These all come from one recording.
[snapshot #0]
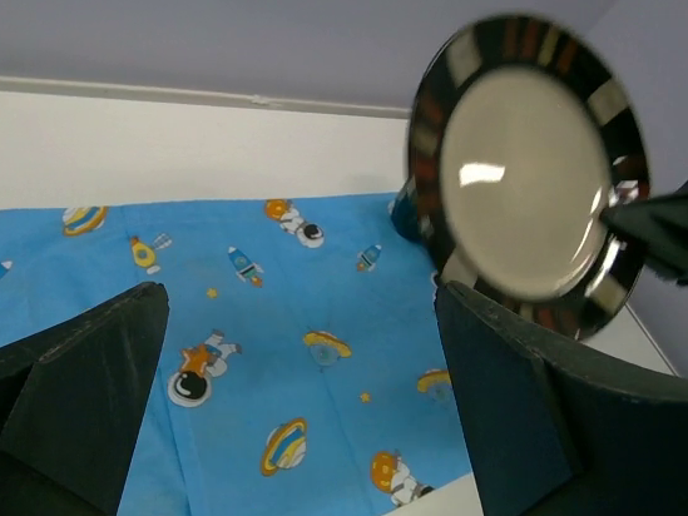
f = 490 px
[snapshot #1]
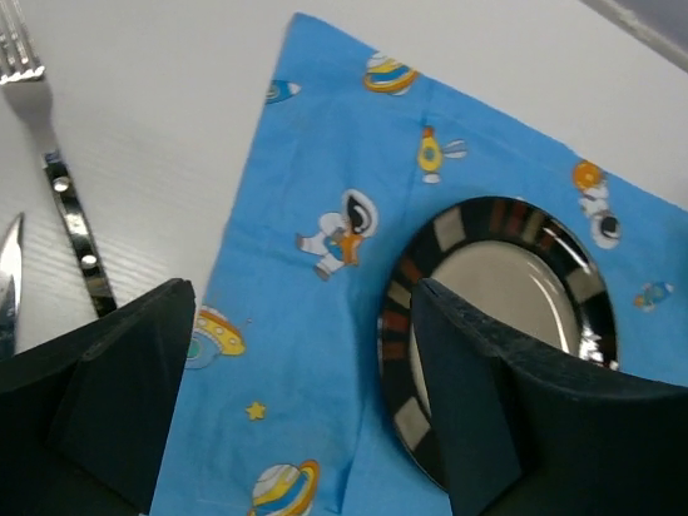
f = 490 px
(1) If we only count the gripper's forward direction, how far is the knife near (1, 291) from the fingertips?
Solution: 6 cm
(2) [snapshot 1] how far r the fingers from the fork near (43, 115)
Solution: 23 cm
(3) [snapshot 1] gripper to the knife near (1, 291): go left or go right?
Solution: Left
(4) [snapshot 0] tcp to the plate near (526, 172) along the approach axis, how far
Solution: 17 cm
